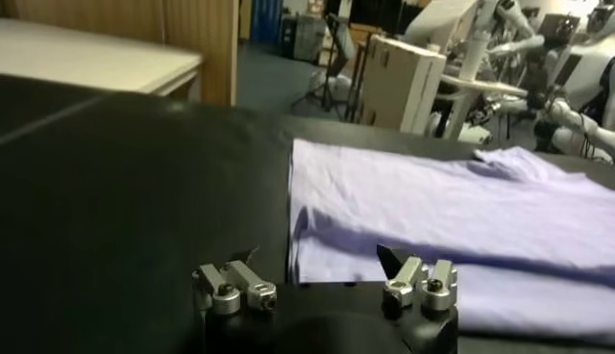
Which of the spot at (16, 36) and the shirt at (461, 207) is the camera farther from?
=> the spot at (16, 36)
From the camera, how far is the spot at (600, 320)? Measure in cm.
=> 25.4 cm
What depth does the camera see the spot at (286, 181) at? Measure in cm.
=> 38.3 cm
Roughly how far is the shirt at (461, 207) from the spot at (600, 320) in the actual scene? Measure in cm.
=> 16.4 cm
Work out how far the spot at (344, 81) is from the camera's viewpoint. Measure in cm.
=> 367.0 cm
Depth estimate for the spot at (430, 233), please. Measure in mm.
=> 330 mm
